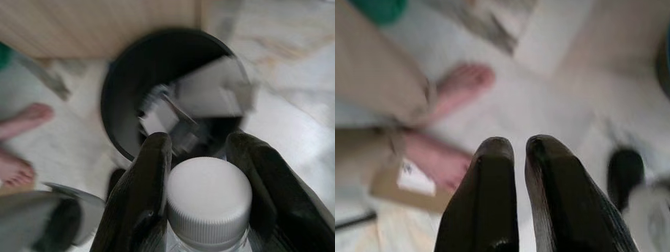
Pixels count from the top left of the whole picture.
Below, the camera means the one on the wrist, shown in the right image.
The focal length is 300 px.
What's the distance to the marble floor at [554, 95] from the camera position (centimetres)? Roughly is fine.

66

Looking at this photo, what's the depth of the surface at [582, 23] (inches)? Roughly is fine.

26

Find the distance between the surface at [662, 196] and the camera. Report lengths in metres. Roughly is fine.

0.30

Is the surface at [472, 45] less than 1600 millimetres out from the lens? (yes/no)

yes

